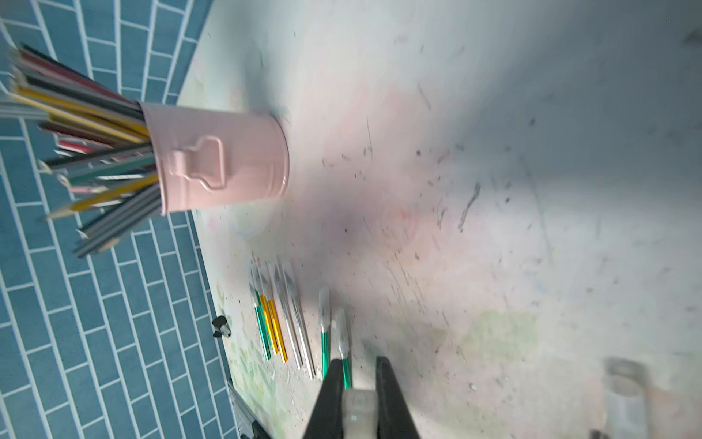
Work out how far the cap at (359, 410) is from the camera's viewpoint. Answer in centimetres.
7.2 cm
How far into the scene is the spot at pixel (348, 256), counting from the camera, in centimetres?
22.9 cm
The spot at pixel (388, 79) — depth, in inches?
6.5 in
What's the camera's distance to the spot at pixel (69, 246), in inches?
20.9 in
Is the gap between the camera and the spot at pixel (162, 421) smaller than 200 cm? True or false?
True
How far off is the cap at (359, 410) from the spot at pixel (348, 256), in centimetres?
16.0 cm
